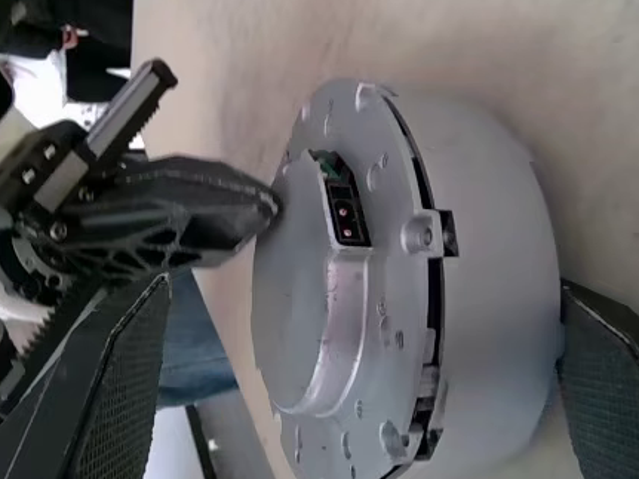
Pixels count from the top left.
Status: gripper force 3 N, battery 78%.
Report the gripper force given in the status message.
The gripper force is 3 N.
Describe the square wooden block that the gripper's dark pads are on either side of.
It isn't a square wooden block but a round, grey metal part.
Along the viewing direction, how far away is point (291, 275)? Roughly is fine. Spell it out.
twelve centimetres
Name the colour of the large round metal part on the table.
Silver grey
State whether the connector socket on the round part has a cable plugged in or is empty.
The connector socket is empty, with no cable plugged in.
